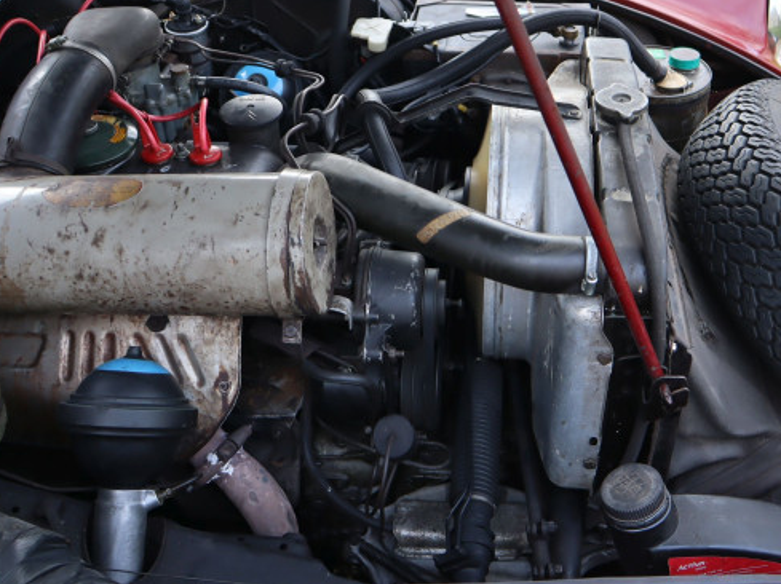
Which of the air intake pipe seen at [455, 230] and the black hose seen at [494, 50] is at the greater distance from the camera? The black hose.
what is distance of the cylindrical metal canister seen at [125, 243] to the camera Around 3.7 ft.
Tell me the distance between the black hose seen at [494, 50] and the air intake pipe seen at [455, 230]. Around 1.4 ft.
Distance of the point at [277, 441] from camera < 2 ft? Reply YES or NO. NO.
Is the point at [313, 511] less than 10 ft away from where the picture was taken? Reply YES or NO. YES.
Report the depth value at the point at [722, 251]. Around 4.2 ft.
